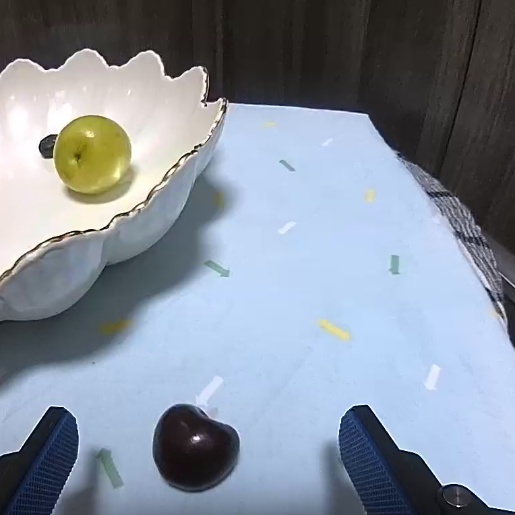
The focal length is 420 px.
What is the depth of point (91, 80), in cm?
28.7
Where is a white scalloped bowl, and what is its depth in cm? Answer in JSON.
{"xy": [16, 204], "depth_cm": 24.8}
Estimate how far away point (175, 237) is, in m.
0.228
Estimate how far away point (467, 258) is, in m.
0.200
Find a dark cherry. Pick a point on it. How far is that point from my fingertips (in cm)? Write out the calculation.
Where the fingertips would meet: at (210, 413), depth ≈ 12.9 cm
Dark cherry: at (195, 451), depth ≈ 12.5 cm
Forward = object depth − fingertip depth = 12.5 − 12.9 = -0.4 cm
Right of the fingertips ≈ -0.5 cm
Down from the fingertips ≈ 1.1 cm
Distance = √(forward² + right² + down²) = √((-0.4)² + (-0.5)² + 1.1²) = 1.3 cm
